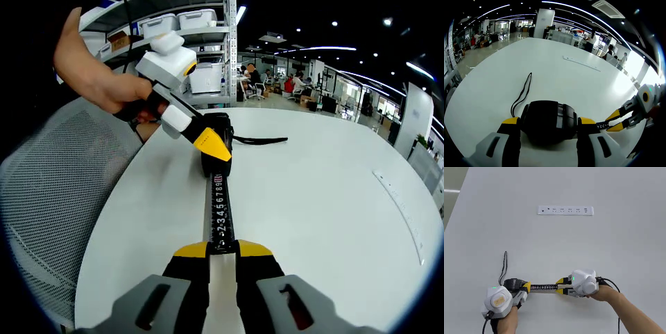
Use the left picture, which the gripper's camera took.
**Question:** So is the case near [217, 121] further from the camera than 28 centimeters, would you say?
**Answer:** No

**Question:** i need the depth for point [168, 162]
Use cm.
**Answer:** It's about 26.4 centimeters away.

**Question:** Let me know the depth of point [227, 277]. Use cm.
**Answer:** Point [227, 277] sits about 11.4 centimeters away.

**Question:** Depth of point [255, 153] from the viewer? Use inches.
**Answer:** That's 11.1 inches.

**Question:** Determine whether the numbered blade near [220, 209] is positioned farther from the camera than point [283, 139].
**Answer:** No

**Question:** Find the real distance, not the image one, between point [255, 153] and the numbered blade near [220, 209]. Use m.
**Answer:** ~0.167 meters

